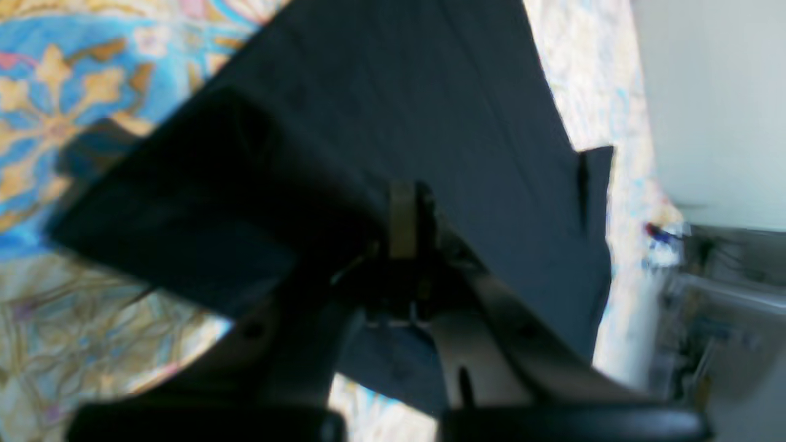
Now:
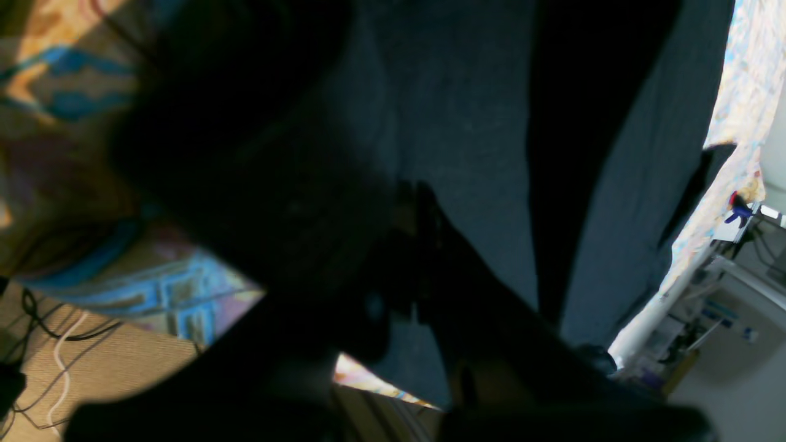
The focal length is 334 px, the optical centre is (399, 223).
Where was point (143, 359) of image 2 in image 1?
out of view
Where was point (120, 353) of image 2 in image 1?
out of view
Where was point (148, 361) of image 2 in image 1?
out of view
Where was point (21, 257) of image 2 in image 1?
out of view
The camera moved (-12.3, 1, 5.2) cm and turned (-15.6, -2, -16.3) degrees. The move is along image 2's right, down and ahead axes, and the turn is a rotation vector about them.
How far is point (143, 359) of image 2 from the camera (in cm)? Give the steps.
Same point in image 1: out of view, so can't triangulate
Depth ≈ 90.1 cm
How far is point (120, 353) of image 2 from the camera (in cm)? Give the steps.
Same point in image 1: out of view, so can't triangulate
Depth ≈ 85.6 cm
